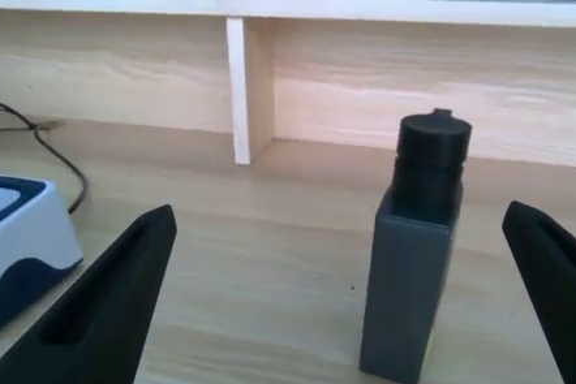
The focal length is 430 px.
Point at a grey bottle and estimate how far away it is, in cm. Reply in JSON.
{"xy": [417, 279], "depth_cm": 19.4}
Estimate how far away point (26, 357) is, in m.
0.072
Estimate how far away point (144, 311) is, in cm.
9.8
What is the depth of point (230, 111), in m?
0.579
